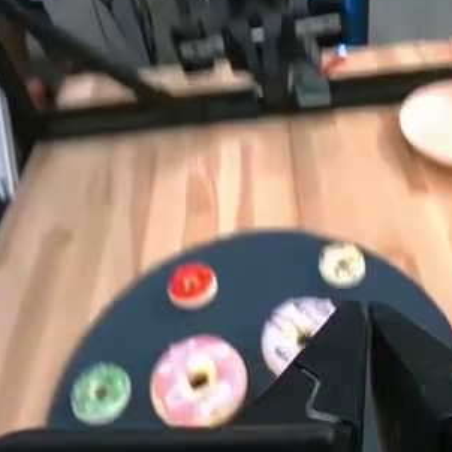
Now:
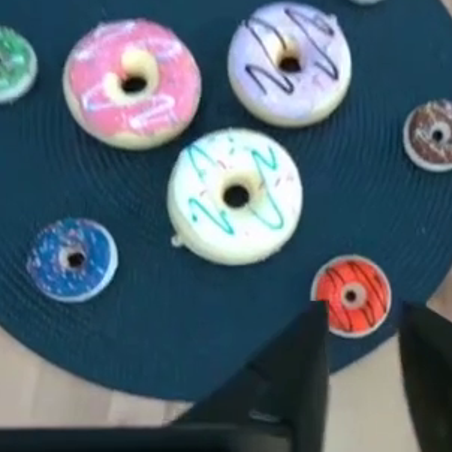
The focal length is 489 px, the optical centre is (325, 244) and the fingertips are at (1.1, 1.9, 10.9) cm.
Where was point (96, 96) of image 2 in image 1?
[175, 395]
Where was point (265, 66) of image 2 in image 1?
[287, 345]
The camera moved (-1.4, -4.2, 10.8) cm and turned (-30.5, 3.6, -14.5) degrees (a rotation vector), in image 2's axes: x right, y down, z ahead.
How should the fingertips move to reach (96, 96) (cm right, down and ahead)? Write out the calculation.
In image 1: (175, 395)
Lens distortion: small
With the camera's turn undone = (175, 395) rotated by (30.5, -3.6, 14.5) degrees = (140, 83)
Disparity in x = 140 − 96 = 44 px
Pixels from centre = 140 − 325 = -185 px
Depth = (focal length × move right − pixels from centre × move ahead) / disparity = (489 × (-1.4) − (-185) × 10.8) / 44 = (-684.6 − (-1998)) / 44 = 1313.4 / 44 = 29.9 cm
Right of the camera ≈ -14.2 cm
Down from the camera ≈ -9.2 cm
From the fingertips = (right, down, depth) − fingertips = (-14.2, -9.2, 29.9) − (1.1, 1.9, 10.9) = (-15.3, -11.1, 19.0) cm
Is that point where the fingertips would close? no
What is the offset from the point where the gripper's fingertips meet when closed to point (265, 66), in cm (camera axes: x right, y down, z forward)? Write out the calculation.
In image 1: (287, 345)
Lens distortion: small
With the camera's turn undone = (287, 345) rotated by (30.5, -3.6, 14.5) degrees = (263, 62)
Disparity in y = 62 − 66 = -4 px, too small to triangulate
Depth ≈ 31.1 cm
Right of the camera = (x − centre x) × depth / focal length = (265 − 325) × 31.1 / 489 = -3.8 cm
Down from the camera = (y − centre y) × depth / focal length = (66 − 244) × 31.1 / 489 = -11.3 cm
From the fingertips = (right, down, depth) − fingertips = (-3.8, -11.3, 31.1) − (1.1, 1.9, 10.9) = (-4.9, -13.2, 20.2) cm
Is that point where the fingertips would close? no
